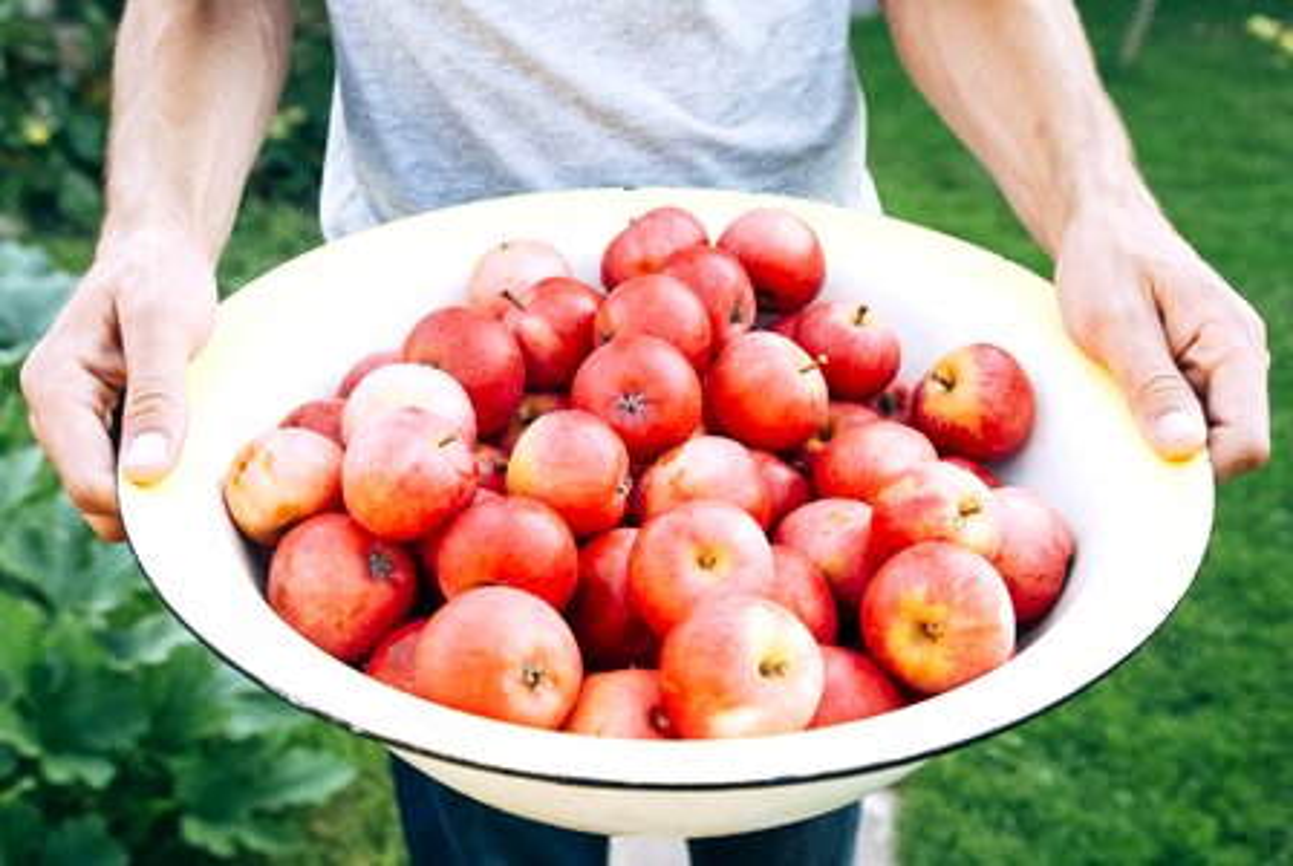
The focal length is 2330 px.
Find the depth of the apple at 500,659. I need it in m. Format: JSON

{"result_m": 0.902}

distance camera the pile of apples
I need it in m. Format: JSON

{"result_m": 1.022}

am i right that the surface at 959,714 is further from camera than the surface at 466,379
Format: JSON

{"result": false}

Find the depth of the surface at 751,694. I need it in m. Format: JSON

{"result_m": 0.900}

How far back from the lens is the surface at 269,541? I need it in m. Format: JSON

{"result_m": 1.006}

Calculate the distance from the pile of apples at 656,495 to the apple at 500,659. I need it in m. Format: JSON

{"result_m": 0.147}

